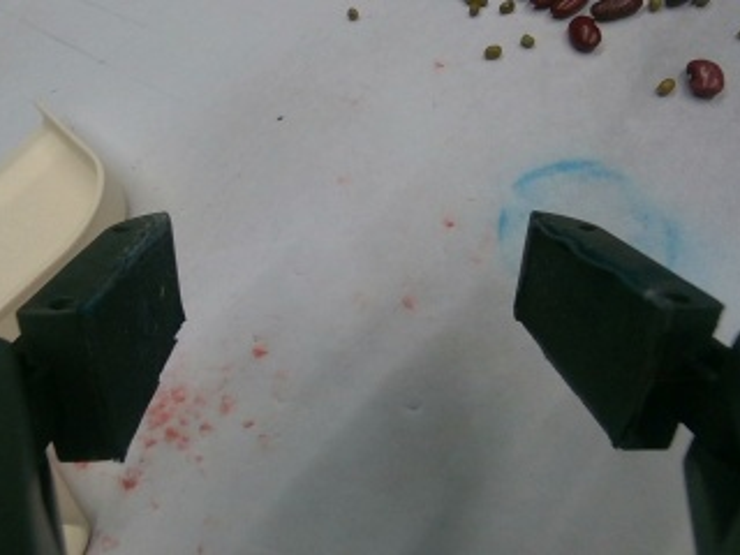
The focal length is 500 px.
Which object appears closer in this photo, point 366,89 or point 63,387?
point 63,387

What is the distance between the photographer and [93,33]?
0.259m

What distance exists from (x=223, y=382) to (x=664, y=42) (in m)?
0.179

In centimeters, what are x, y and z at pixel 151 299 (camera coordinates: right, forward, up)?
(-4.2, 9.2, -0.4)

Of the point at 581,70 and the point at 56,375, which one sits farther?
the point at 581,70

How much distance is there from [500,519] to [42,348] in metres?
0.100

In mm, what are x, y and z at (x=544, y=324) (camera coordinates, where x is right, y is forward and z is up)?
(36, 107, -10)

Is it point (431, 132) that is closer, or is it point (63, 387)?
point (63, 387)

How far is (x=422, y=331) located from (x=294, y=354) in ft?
0.121

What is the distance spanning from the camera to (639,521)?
0.365ft

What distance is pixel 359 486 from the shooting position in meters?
0.124

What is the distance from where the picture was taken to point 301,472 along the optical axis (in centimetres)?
12.8

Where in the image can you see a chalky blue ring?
(588,213)

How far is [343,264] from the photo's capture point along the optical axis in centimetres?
15.6

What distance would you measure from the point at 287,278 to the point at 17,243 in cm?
12.1

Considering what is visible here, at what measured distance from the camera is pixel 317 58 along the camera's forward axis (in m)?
0.207

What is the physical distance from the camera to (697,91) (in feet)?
0.525

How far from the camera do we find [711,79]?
0.522ft
